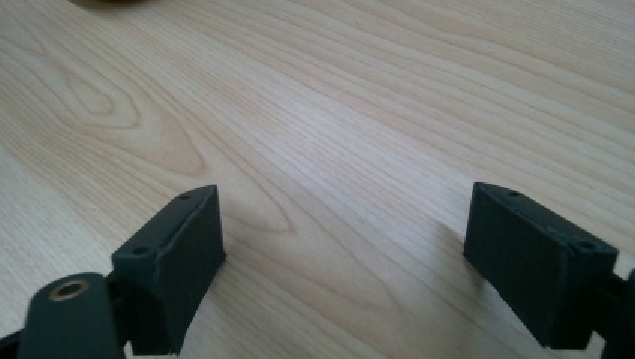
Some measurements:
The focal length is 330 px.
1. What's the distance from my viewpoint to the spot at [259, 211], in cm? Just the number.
10.8
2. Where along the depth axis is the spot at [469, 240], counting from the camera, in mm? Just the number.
97
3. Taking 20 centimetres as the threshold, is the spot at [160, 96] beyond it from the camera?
nope
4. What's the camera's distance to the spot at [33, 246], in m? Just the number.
0.102
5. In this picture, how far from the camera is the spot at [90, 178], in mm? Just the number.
114
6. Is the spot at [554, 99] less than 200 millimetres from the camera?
yep
